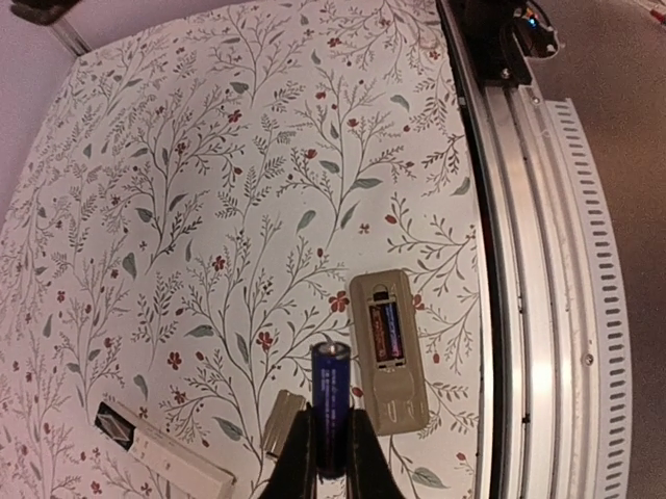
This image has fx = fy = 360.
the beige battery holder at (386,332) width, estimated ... 5 cm
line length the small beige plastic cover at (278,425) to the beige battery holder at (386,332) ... 12 cm
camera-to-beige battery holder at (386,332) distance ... 27 cm
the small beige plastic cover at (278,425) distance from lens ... 27 cm
